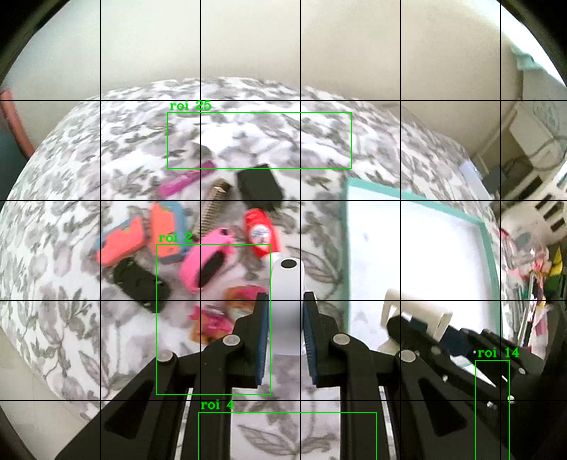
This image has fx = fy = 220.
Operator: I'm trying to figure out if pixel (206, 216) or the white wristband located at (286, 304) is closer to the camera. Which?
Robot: The white wristband located at (286, 304).
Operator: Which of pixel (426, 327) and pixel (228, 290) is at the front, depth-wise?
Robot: Pixel (426, 327).
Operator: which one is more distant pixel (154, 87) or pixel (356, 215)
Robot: Pixel (154, 87).
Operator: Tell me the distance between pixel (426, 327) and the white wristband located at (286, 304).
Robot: 9.9 cm.
